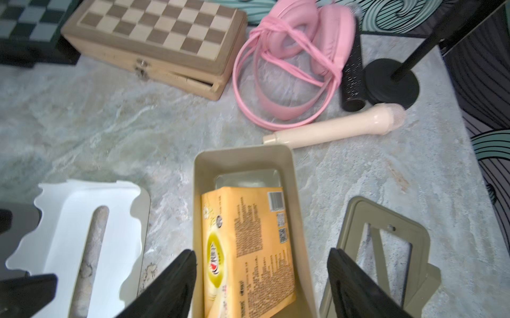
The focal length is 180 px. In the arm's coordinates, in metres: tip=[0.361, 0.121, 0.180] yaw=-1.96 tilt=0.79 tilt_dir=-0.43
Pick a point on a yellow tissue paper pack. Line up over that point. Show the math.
Yellow tissue paper pack: at (248, 242)
Where the gripper would land: (256, 240)
Error right in the picture: about -0.008 m
Error up in the picture: about -0.001 m
Picture right, in the arm's axes = (cos(yaw), sin(yaw)) = (cos(-1.96), sin(-1.96)) = (-0.379, -0.925)
Picture up, in the arm's axes = (-sin(yaw), cos(yaw)) = (0.925, -0.379)
Move = error right * picture right + error up * picture up = -0.008 * (-0.379, -0.925) + (-0.001) * (0.925, -0.379) = (0.002, 0.008) m
Target = tip + move = (0.361, 0.121) + (0.002, 0.008) = (0.363, 0.129) m
Length of the move = sqrt(0.002^2 + 0.008^2) = 0.008 m
Lined up already (within 0.02 m)? 0.008 < 0.02, so yes
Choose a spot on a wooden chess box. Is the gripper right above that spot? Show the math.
Wooden chess box: at (165, 36)
Where the gripper would land: (256, 240)
Error right in the picture: about -0.153 m
Error up in the picture: about 0.283 m
Picture right, in the arm's axes = (cos(yaw), sin(yaw)) = (cos(-1.96), sin(-1.96)) = (-0.379, -0.925)
Picture up, in the arm's axes = (-sin(yaw), cos(yaw)) = (0.925, -0.379)
Move = error right * picture right + error up * picture up = -0.153 * (-0.379, -0.925) + 0.283 * (0.925, -0.379) = (0.320, 0.034) m
Target = tip + move = (0.361, 0.121) + (0.320, 0.034) = (0.681, 0.155) m
Length of the move = sqrt(0.320^2 + 0.034^2) = 0.322 m
Lined up (within 0.02 m)? 0.322 >= 0.02, so no
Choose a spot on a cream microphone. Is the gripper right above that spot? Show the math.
Cream microphone: at (336, 128)
Where the gripper would land: (256, 240)
Error right in the picture: about 0.129 m
Error up in the picture: about 0.155 m
Picture right, in the arm's axes = (cos(yaw), sin(yaw)) = (cos(-1.96), sin(-1.96)) = (-0.379, -0.925)
Picture up, in the arm's axes = (-sin(yaw), cos(yaw)) = (0.925, -0.379)
Move = error right * picture right + error up * picture up = 0.129 * (-0.379, -0.925) + 0.155 * (0.925, -0.379) = (0.094, -0.178) m
Target = tip + move = (0.361, 0.121) + (0.094, -0.178) = (0.455, -0.057) m
Length of the move = sqrt(0.094^2 + (-0.178)^2) = 0.201 m
Lined up (within 0.02 m)? 0.201 >= 0.02, so no
